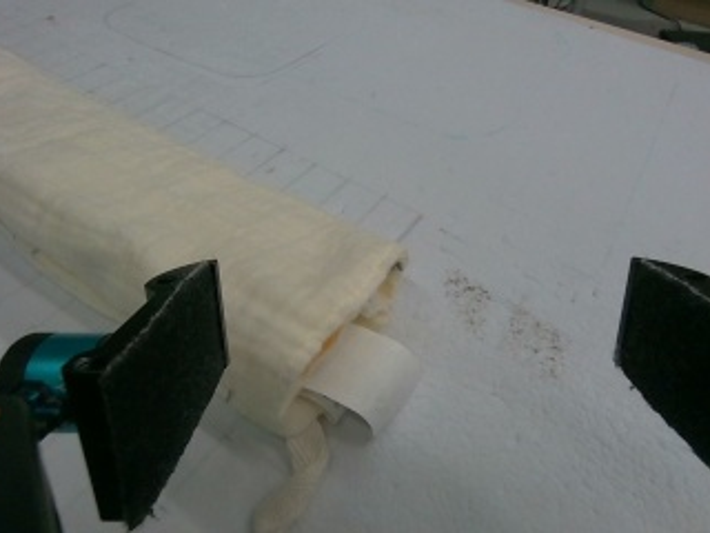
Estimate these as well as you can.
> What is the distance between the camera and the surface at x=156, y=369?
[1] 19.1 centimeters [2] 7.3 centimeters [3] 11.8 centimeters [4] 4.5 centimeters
[2]
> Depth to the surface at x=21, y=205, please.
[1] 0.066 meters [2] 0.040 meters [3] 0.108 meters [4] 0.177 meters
[4]
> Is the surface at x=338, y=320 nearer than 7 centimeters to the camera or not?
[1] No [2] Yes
[1]
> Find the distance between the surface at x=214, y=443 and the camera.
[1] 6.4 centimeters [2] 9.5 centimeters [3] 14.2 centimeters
[3]
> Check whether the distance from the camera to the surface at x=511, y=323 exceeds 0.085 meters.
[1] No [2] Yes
[2]
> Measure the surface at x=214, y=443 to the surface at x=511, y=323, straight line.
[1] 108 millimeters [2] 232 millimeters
[1]
